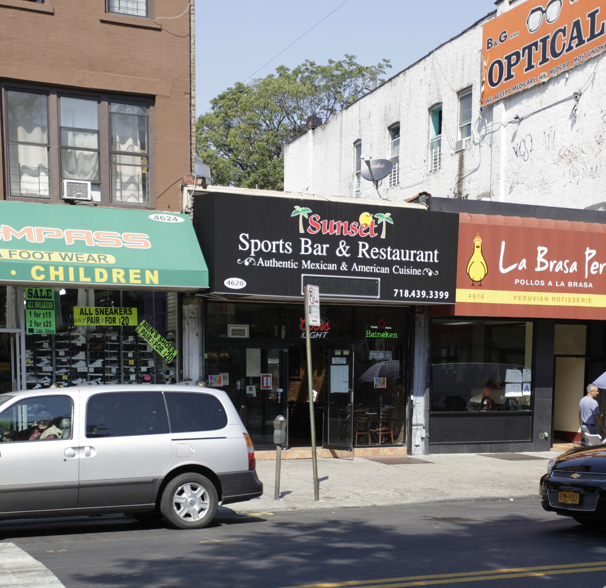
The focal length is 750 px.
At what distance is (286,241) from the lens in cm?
1414

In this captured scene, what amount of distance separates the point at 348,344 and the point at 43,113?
7.43 meters

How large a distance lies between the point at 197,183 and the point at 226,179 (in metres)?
25.2

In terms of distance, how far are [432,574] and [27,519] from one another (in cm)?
548

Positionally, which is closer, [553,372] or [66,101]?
[66,101]

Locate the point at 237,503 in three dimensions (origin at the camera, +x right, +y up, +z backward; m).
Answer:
(-0.95, -3.02, -10.89)

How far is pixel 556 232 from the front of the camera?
16285 millimetres

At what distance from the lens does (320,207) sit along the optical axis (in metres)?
14.4

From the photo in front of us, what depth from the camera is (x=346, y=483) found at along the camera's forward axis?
12.7 metres

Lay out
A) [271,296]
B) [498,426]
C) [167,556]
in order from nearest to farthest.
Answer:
[167,556], [271,296], [498,426]

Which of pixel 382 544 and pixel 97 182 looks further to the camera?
pixel 97 182

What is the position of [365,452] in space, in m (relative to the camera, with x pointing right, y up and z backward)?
(1.31, -3.33, -15.82)

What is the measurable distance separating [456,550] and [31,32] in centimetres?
1142

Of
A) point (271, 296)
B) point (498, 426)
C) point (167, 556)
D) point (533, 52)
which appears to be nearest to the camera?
point (167, 556)

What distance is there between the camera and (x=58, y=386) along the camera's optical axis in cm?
1241

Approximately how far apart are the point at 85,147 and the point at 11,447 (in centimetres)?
753

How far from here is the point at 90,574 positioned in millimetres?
6514

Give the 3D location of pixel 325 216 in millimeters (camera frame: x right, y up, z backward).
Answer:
(429, 1492, -14490)

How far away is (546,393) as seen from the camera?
1705 cm

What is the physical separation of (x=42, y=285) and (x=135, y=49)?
498 cm

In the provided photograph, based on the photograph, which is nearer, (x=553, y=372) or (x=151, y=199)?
(x=151, y=199)

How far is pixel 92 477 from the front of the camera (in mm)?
8323

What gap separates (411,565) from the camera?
706cm
